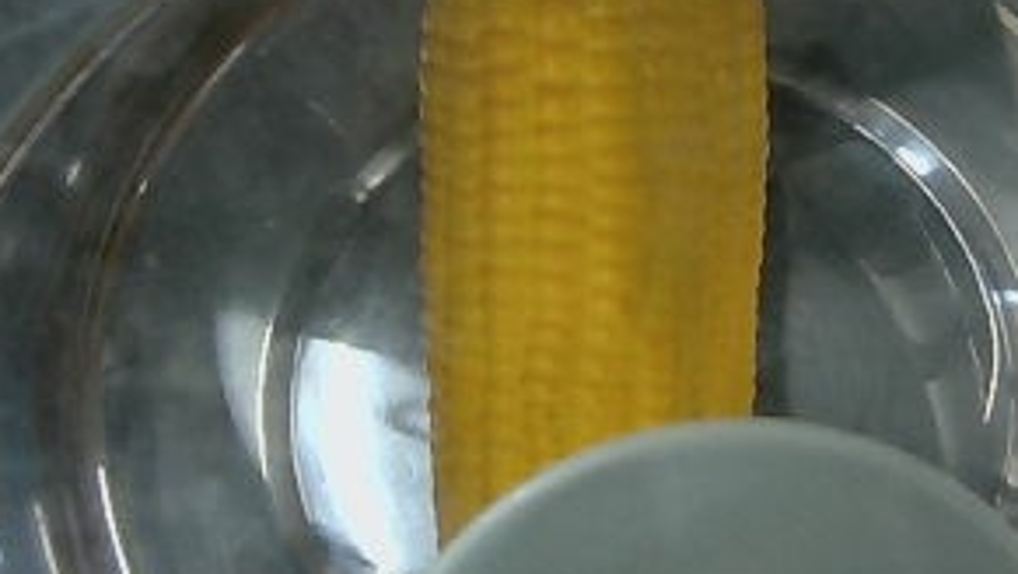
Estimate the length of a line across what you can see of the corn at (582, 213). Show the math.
True span ≈ 5.0 cm
Opposite edges: (421, 213), (764, 213)
Span in the image = 764 - 421 = 343 px
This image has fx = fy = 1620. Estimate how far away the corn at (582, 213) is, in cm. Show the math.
Depth = focal length × true span / span in the image = 1620 × 5.0 / 343 = 23.6 cm
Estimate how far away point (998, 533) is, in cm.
15.1
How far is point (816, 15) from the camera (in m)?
0.268
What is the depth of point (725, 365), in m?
0.236
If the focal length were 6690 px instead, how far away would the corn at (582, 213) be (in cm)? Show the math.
Depth = focal length × true span / span in the image = 6690 × 5.0 / 343 = 97.5 cm
